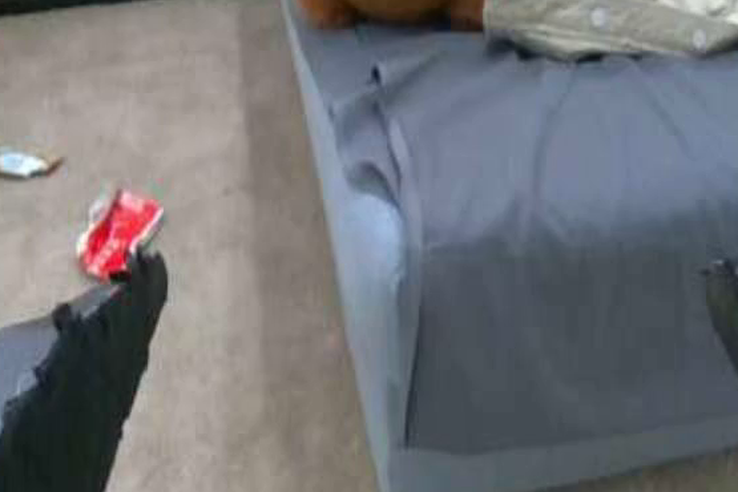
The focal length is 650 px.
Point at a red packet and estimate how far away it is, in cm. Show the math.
Location: (123, 216)
Edge pixels: (94, 277), (136, 194)
Size in pixels = √((136 - 94)² + (277 - 194)²) = 93 px
Actual size ≈ 15.2 cm
Distance from the camera = focal length × actual size / size in pixels = 650 × 15.2 / 93 = 106.2 cm
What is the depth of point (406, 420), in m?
0.541
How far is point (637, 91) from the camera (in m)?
0.640
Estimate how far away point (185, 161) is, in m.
1.235
